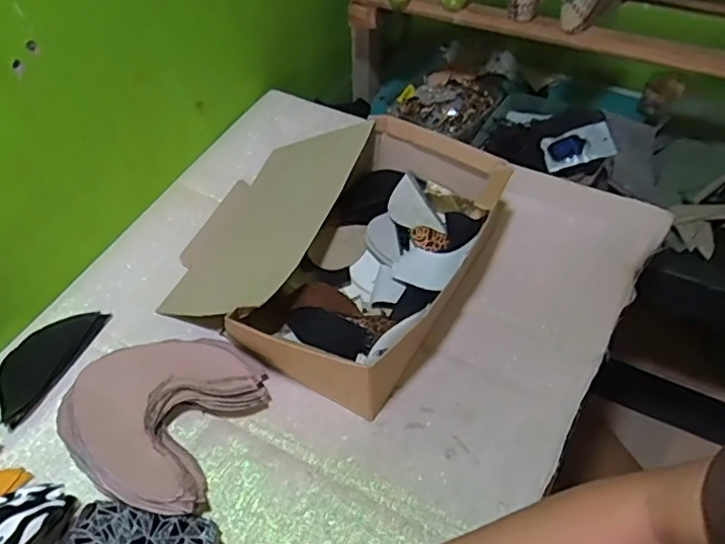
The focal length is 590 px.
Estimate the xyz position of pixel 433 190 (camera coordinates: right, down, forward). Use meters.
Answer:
(0.088, -0.102, 0.781)

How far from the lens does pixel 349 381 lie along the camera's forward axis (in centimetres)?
56.1

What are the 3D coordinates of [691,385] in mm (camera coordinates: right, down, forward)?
(619, 219, 1191)

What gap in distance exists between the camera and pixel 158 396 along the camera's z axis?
59.1cm

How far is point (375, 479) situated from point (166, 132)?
0.54 m

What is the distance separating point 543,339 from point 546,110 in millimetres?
502

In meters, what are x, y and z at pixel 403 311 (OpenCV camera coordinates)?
(0.044, 0.046, 0.687)

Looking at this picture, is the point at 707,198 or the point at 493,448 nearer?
the point at 493,448

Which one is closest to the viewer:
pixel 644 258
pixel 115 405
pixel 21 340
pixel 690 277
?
pixel 115 405

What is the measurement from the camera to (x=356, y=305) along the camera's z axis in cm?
70.3

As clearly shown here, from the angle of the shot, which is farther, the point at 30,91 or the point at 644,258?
the point at 644,258

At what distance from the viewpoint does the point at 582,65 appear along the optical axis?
1.18 m

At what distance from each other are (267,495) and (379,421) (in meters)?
0.14

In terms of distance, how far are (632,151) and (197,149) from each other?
678 mm

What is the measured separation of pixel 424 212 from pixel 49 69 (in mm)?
454

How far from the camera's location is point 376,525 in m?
0.55

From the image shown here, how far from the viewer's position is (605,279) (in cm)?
74.1

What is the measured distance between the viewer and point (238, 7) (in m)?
0.87

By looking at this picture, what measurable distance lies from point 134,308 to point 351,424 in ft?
1.00

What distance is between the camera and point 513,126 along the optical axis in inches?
41.57

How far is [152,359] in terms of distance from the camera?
0.62 meters

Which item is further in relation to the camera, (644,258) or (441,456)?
(644,258)

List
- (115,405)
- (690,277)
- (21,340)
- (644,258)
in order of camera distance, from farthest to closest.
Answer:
(690,277)
(644,258)
(21,340)
(115,405)
